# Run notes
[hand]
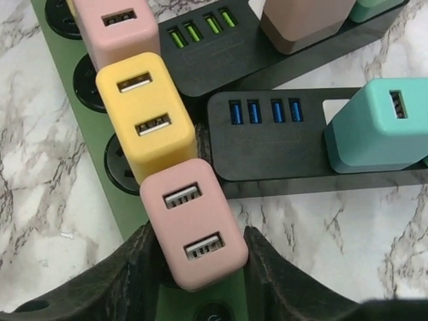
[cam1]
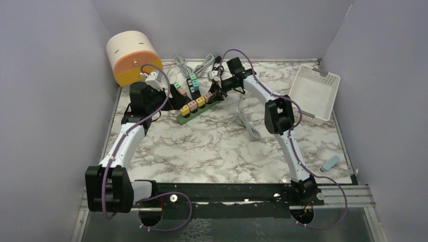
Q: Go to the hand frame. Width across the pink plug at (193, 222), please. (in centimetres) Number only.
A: 2.5
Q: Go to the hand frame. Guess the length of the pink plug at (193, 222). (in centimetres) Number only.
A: 4.0
